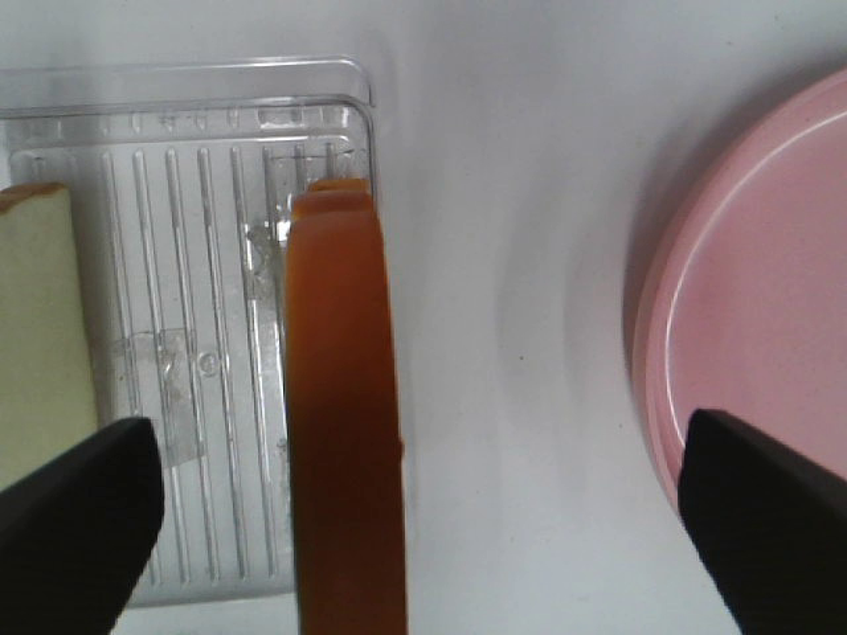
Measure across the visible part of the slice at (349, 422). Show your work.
Actual size: about 1.7 cm
Endpoints: (289, 426), (397, 420)
Size in the image = sqrt((397 - 289)^2 + (426 - 420)^2) = 108 px
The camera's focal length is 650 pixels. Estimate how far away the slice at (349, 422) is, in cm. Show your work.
Depth = focal length * actual size / size in the image = 650 * 1.7 / 108 = 10.2 cm
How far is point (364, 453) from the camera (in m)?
0.105
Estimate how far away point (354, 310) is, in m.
0.109
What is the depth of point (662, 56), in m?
0.236
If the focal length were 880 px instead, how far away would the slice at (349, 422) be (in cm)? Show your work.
Depth = focal length * actual size / size in the image = 880 * 1.7 / 108 = 13.9 cm
